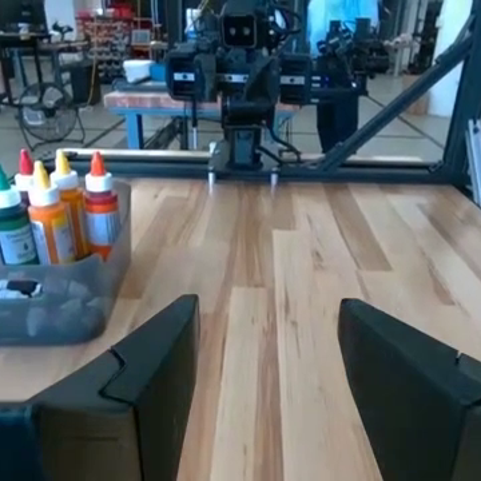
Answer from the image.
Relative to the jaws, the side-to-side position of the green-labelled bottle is 0.23 metres to the left.
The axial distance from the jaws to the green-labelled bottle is 0.30 metres.
